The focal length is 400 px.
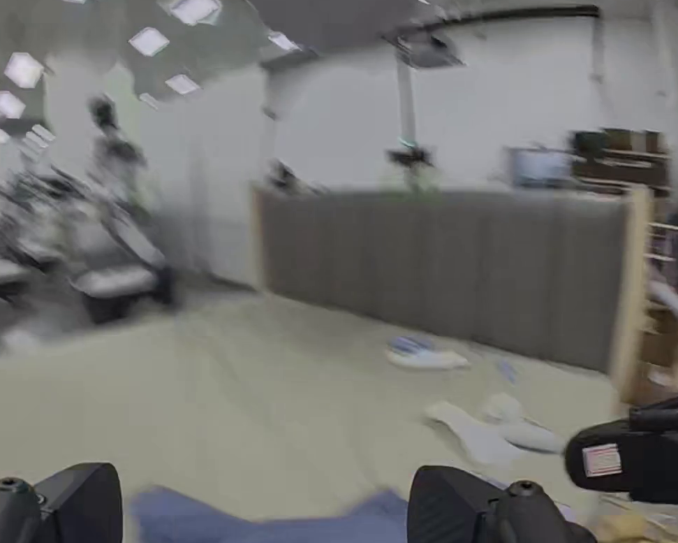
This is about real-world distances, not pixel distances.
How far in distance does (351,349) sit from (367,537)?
56.4cm

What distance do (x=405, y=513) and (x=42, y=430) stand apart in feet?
1.89

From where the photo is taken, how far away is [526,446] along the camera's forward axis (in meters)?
0.52

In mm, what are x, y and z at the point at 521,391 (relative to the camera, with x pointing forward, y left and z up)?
(697, -356, -221)

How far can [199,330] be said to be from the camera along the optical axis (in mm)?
1034

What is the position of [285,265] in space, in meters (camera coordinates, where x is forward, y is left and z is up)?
(1.337, 0.181, 0.020)

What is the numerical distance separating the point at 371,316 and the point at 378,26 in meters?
0.98

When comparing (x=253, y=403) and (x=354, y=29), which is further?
(x=354, y=29)

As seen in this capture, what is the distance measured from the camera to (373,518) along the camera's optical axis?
395 mm

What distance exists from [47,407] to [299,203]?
923 millimetres

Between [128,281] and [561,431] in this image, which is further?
[128,281]

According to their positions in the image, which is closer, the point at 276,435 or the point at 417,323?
the point at 276,435

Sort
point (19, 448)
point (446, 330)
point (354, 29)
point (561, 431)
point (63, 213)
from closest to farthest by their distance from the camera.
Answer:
point (19, 448) → point (561, 431) → point (446, 330) → point (354, 29) → point (63, 213)

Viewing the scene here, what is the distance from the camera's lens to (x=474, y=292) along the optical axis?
92.2 cm

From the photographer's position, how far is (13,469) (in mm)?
383

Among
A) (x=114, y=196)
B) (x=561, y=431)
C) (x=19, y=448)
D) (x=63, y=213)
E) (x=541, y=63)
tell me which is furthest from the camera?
(x=541, y=63)

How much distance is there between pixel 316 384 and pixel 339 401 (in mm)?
77

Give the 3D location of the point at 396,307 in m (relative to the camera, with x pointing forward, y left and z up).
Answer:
(1.072, -0.157, -0.097)

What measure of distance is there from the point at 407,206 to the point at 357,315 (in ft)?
1.16

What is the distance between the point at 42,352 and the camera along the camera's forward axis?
0.81m

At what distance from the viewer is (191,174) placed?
3.60 meters

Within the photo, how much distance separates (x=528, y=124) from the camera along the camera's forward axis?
597.8cm

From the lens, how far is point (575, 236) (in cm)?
75.1
